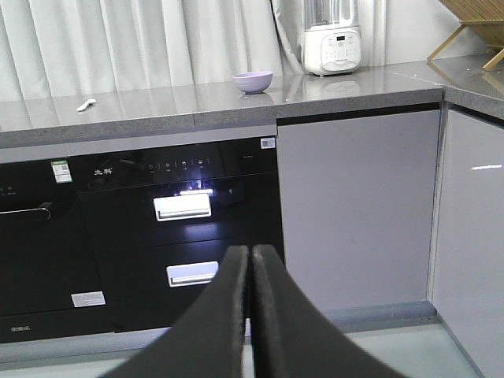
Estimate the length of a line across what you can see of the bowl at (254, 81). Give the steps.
True span ≈ 11.3 cm
Edges: (235, 84), (271, 80)
Apparent span = √((271 − 235)² + (84 − 80)²) = 36 px
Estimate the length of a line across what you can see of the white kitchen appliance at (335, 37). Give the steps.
True span ≈ 21.2 cm
Edges: (304, 37), (360, 37)
Apparent span = 360 − 304 = 56 px
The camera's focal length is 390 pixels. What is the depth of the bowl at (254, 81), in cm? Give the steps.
Distance = focal length × true span ÷ apparent span = 390 × 11.3 ÷ 36 = 122.4 cm
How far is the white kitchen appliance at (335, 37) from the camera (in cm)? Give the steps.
Distance = focal length × true span ÷ apparent span = 390 × 21.2 ÷ 56 = 147.6 cm
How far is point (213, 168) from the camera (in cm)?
115.4
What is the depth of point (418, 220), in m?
1.232
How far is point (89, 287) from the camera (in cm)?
128.0
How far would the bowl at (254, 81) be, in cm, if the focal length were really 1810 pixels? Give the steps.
Distance = focal length × true span ÷ apparent span = 1810 × 11.3 ÷ 36 = 568.1 cm
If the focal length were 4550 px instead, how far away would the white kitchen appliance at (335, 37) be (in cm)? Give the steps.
Distance = focal length × true span ÷ apparent span = 4550 × 21.2 ÷ 56 = 1722.5 cm
